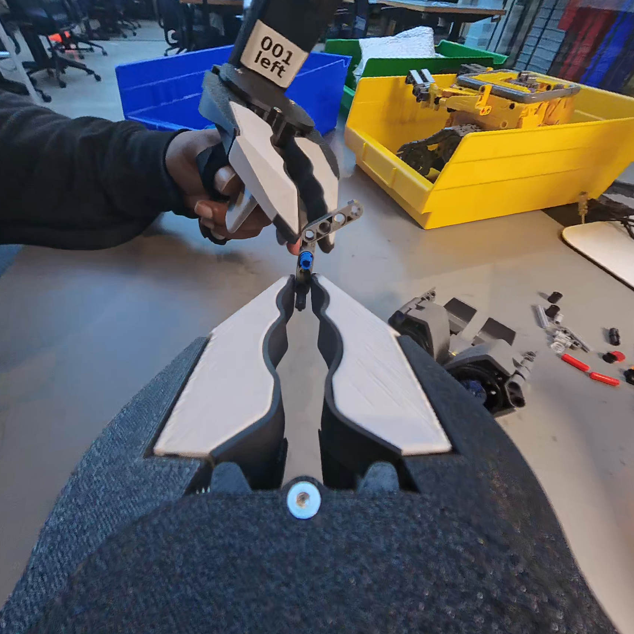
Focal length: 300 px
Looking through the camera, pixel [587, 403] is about 0.207 metres away.
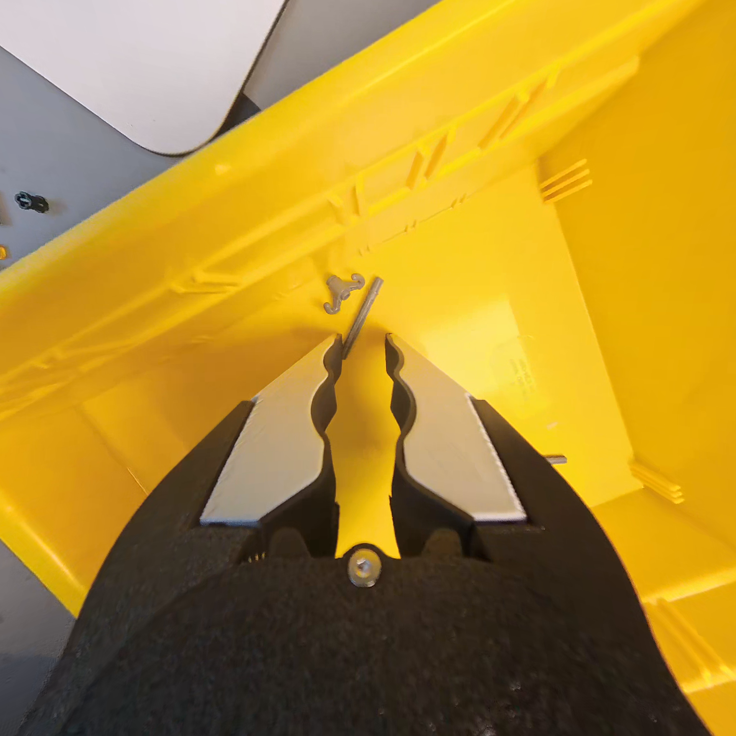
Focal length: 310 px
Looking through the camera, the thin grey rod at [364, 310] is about 0.148 metres away.
